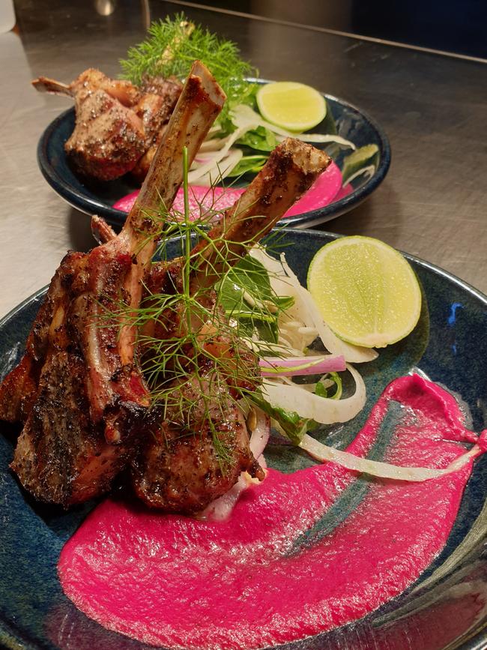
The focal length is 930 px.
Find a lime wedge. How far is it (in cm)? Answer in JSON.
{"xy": [365, 291], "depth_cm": 38.8}
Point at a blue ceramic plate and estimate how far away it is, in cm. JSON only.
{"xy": [124, 184], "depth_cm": 53.7}
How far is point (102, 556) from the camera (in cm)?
31.2
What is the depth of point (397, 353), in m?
0.388
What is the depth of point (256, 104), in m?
0.595
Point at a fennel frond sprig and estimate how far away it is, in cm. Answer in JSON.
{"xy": [196, 329], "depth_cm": 33.3}
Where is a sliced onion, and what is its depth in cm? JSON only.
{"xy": [383, 466], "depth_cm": 34.7}
